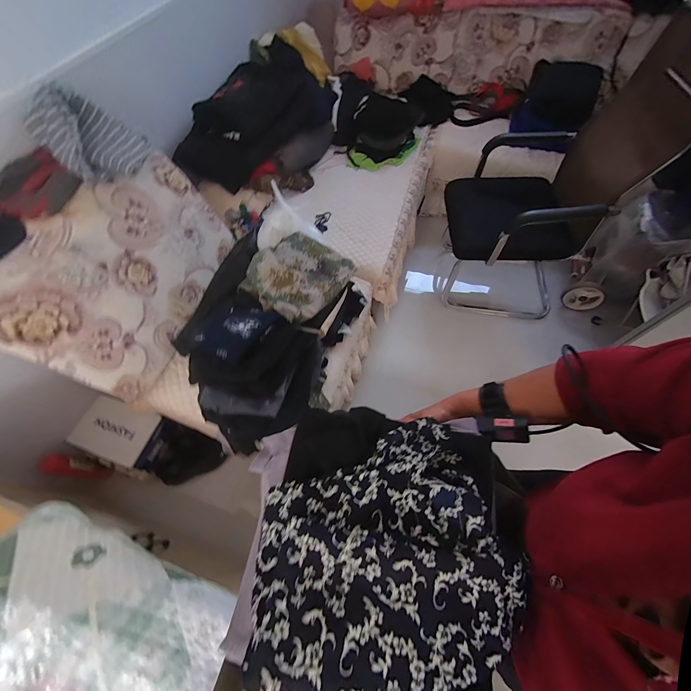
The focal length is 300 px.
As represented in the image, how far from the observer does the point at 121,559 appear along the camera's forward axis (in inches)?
24.23

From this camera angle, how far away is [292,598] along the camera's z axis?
267 mm

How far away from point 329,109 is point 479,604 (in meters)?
1.807

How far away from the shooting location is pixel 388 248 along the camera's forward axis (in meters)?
1.237

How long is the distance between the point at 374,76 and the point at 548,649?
7.290 ft

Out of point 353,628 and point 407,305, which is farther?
point 407,305

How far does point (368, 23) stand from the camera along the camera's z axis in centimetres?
151.8

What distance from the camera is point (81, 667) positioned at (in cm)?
47.9

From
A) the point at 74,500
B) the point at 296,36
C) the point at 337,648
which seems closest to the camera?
the point at 337,648

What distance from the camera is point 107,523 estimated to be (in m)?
0.897

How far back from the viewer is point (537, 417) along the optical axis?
1.357 feet

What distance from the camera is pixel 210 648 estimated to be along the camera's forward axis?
0.524 metres

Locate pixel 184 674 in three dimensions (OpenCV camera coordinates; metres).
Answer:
(-0.267, 0.543, 0.497)

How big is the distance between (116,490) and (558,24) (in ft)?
8.340

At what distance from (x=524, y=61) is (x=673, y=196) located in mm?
873

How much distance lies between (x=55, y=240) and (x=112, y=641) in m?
0.882

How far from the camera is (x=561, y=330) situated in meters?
1.463

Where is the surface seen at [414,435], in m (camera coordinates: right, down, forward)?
(0.079, 0.103, 0.346)

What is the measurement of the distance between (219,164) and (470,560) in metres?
1.489

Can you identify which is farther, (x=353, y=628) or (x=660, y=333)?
(x=660, y=333)

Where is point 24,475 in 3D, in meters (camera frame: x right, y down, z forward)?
(-1.044, 0.423, 0.976)

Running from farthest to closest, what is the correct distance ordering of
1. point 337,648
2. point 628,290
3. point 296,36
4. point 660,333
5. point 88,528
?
point 296,36 > point 628,290 > point 660,333 > point 88,528 > point 337,648
